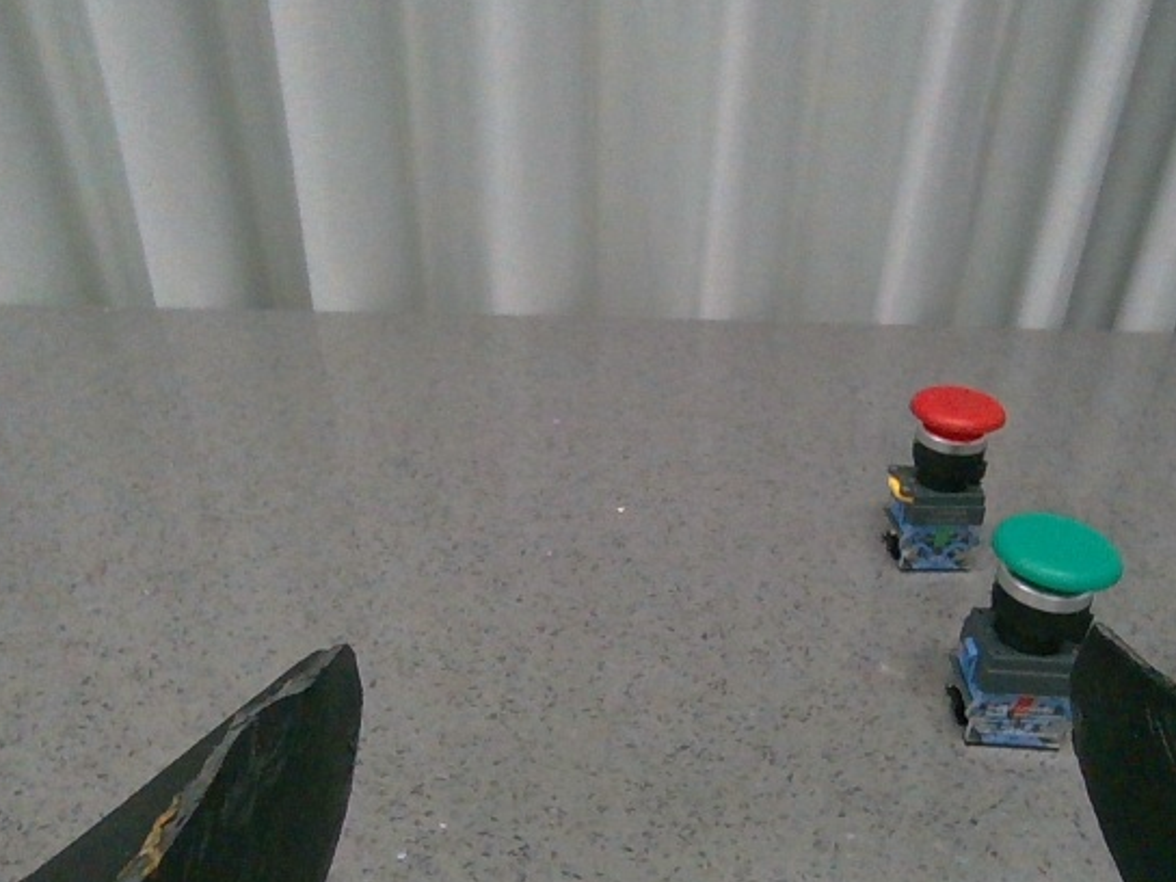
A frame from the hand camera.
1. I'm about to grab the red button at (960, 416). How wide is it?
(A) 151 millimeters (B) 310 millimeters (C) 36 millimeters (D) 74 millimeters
C
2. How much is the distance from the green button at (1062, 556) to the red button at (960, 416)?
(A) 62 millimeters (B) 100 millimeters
B
